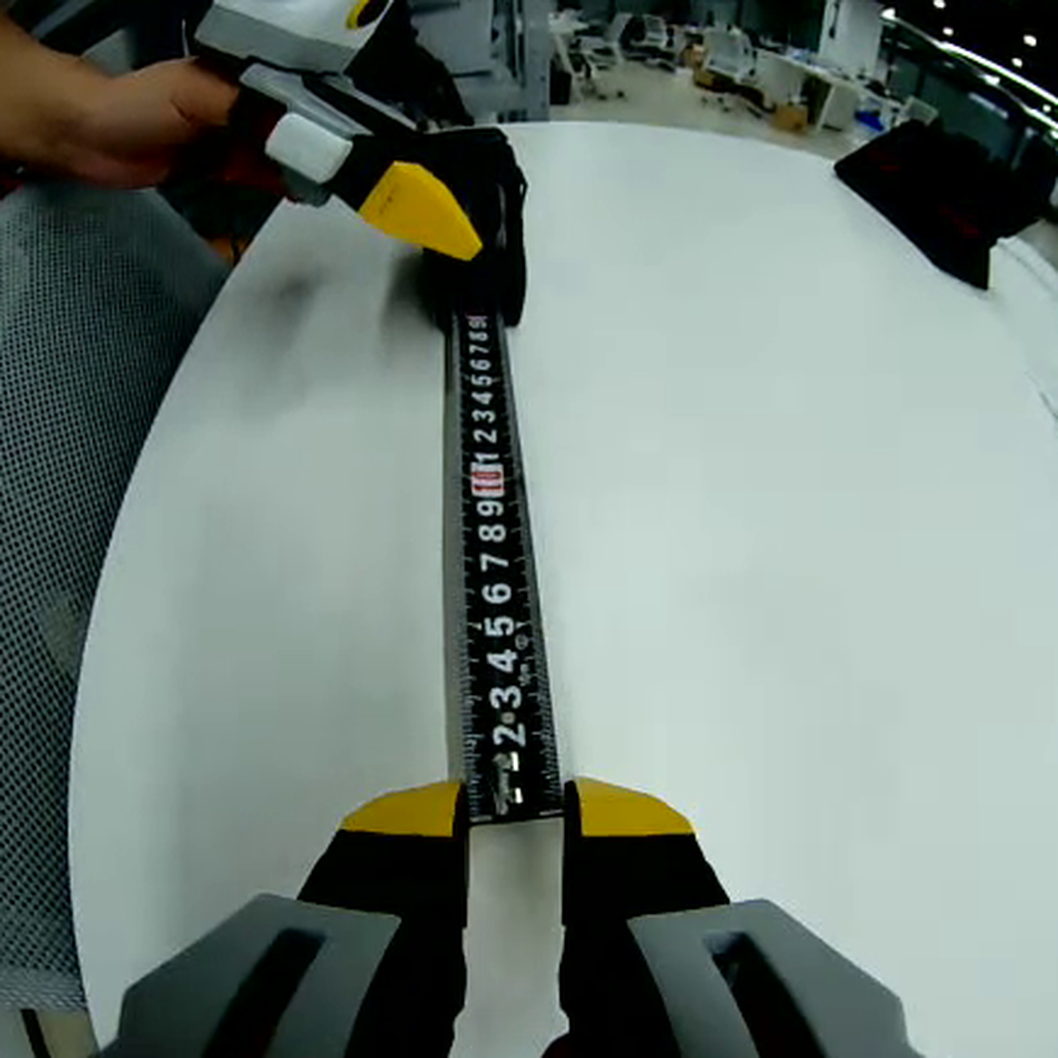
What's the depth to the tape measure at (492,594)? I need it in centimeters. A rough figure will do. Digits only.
15
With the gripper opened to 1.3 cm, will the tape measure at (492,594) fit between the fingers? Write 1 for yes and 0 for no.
0
